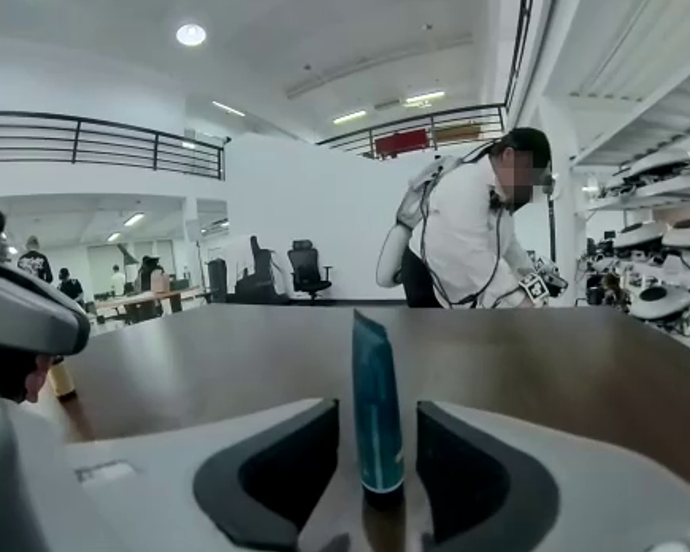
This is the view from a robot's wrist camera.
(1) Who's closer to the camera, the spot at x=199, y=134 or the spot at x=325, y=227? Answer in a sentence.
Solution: The spot at x=325, y=227 is closest.
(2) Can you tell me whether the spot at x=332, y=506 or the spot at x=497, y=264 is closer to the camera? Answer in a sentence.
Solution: The spot at x=332, y=506 is in front.
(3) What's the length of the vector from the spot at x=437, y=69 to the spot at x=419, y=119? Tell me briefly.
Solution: roughly 2.56 m
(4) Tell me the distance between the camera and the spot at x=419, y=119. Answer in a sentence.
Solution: It's 4.38 m away.
